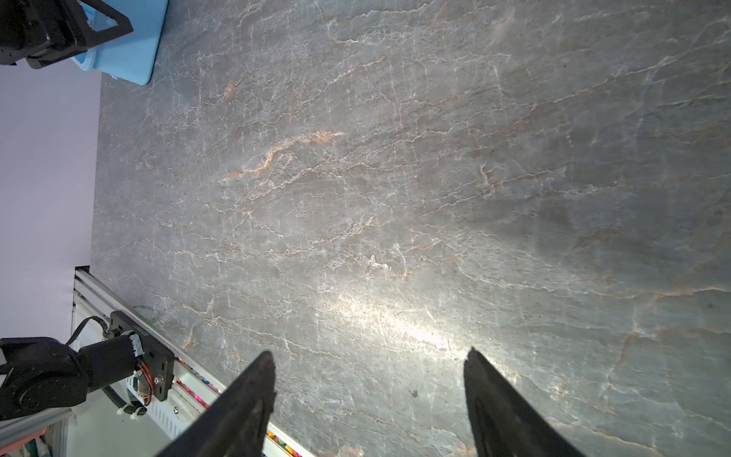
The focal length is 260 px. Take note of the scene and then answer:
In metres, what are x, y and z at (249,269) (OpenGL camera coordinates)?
(-0.136, -0.050, -0.299)

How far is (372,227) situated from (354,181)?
0.043 m

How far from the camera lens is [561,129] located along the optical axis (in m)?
0.166

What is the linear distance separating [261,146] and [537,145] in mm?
263

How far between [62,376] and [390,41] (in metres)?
0.529

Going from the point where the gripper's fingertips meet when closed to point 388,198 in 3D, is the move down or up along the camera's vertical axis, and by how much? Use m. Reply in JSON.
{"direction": "up", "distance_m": 0.070}

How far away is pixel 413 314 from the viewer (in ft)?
0.689

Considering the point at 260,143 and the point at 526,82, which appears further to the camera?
the point at 260,143

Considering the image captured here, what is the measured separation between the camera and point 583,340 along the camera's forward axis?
16.1 centimetres

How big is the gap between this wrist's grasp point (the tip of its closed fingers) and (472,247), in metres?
0.127

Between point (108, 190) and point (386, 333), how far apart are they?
1.885 ft

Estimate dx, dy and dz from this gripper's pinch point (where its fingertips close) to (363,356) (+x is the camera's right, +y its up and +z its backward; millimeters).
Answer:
(-3, -61, -136)

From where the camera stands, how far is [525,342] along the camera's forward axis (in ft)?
0.573

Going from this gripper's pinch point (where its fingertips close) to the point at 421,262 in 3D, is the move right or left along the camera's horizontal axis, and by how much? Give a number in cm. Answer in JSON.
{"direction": "right", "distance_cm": 4.4}

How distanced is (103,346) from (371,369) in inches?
16.65

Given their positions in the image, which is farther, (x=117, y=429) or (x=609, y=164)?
(x=117, y=429)

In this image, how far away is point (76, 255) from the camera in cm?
54.5

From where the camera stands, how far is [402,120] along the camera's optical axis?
0.214 m

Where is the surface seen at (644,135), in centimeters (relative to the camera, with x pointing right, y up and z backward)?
(16.2, 4.7, -14.8)

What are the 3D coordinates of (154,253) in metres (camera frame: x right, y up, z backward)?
(-0.329, -0.044, -0.398)

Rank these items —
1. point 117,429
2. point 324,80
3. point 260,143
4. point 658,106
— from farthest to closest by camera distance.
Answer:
point 117,429 > point 260,143 > point 324,80 > point 658,106

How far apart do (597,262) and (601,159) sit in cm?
5.9

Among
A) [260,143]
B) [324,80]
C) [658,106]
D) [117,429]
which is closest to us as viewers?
[658,106]

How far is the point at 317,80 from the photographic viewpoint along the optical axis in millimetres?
253

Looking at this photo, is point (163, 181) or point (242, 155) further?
point (163, 181)

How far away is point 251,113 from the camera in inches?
11.67

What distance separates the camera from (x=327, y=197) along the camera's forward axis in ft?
0.815
